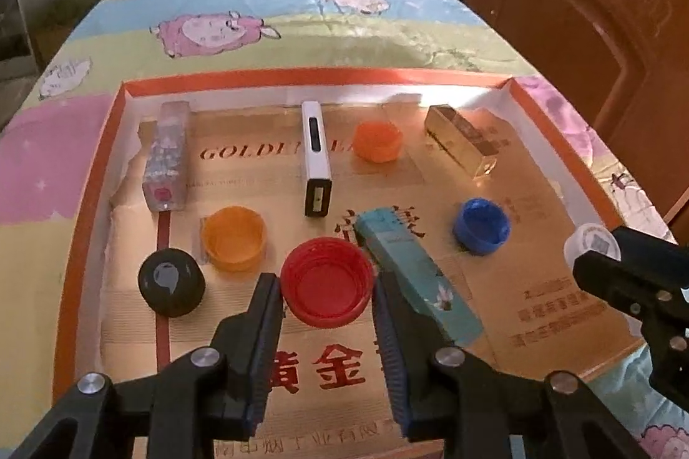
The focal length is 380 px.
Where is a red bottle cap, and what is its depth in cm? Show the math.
Location: (327, 302)
Endpoints: (326, 236), (326, 328)
Apparent size = 328 - 236 = 92 px
Real size ~ 3.1 cm
Distance = focal length * real size / apparent size = 380 * 3.1 / 92 = 12.8 cm
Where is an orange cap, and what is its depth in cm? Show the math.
Location: (379, 141)
Endpoints: (352, 138), (401, 146)
Apparent size = sqrt((401 - 352)**2 + (146 - 138)**2) = 50 px
Real size ~ 3.0 cm
Distance = focal length * real size / apparent size = 380 * 3.0 / 50 = 22.8 cm
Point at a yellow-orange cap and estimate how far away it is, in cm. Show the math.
Location: (234, 237)
Endpoints: (201, 239), (266, 239)
Apparent size = 266 - 201 = 65 px
Real size ~ 3.1 cm
Distance = focal length * real size / apparent size = 380 * 3.1 / 65 = 18.1 cm
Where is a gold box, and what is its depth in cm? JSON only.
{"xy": [462, 140], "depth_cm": 23.8}
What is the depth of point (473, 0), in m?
0.953
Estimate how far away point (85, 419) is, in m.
0.053
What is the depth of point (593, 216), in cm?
20.9
